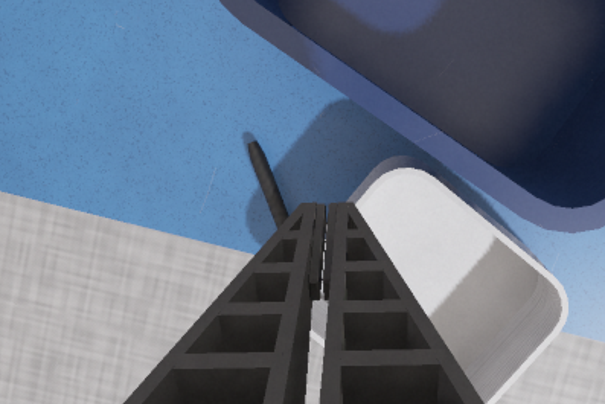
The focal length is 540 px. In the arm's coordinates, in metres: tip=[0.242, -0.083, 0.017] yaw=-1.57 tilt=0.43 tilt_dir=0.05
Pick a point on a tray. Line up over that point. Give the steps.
Tray: at (460, 273)
Where the gripper would land: (349, 155)
Offset right in the picture ≈ 0.049 m
Offset up in the picture ≈ -0.054 m
Picture right, in the arm's axes = (cos(yaw), sin(yaw)) = (cos(-1.57), sin(-1.57)) = (0.001, -1.000)
Picture up, in the arm's axes = (-sin(yaw), cos(yaw)) = (1.000, 0.001)
Move = offset right * picture right + offset up * picture up = 0.049 * (0.001, -1.000) + (-0.054) * (1.000, 0.001) = (-0.054, -0.049) m
New position = tip + move = (0.242, -0.083) + (-0.054, -0.049) = (0.188, -0.132) m
Distance to move = sqrt((-0.054)^2 + (-0.049)^2) = 0.073 m
Lined up to begin with (within 0.02 m)? 0.073 >= 0.02, so no
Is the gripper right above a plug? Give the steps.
Plug: at (267, 183)
Where the gripper would land: (349, 155)
Offset right in the picture ≈ -0.036 m
Offset up in the picture ≈ -0.011 m
Picture right, in the arm's axes = (cos(yaw), sin(yaw)) = (cos(-1.57), sin(-1.57)) = (0.001, -1.000)
Picture up, in the arm's axes = (-sin(yaw), cos(yaw)) = (1.000, 0.001)
Move = offset right * picture right + offset up * picture up = -0.036 * (0.001, -1.000) + (-0.011) * (1.000, 0.001) = (-0.011, 0.036) m
New position = tip + move = (0.242, -0.083) + (-0.011, 0.036) = (0.231, -0.047) m
Distance to move = sqrt((-0.011)^2 + 0.036^2) = 0.038 m
Lined up (within 0.02 m)? 0.038 >= 0.02, so no
